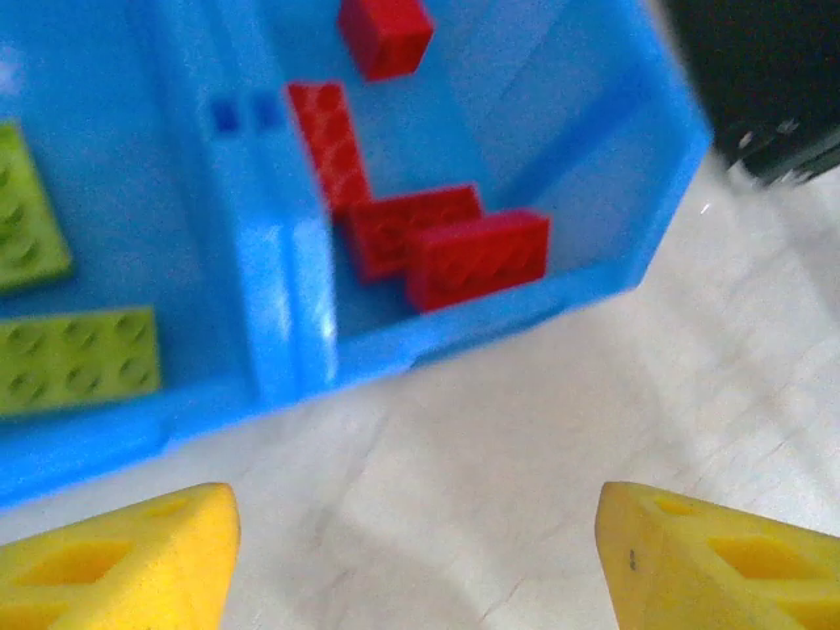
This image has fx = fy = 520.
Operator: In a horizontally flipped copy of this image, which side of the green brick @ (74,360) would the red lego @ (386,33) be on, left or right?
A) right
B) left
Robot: B)
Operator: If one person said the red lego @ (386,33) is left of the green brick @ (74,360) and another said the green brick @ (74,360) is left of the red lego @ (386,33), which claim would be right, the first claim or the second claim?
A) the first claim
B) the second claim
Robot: B)
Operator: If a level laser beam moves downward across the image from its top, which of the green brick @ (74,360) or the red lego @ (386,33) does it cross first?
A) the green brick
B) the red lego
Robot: B)
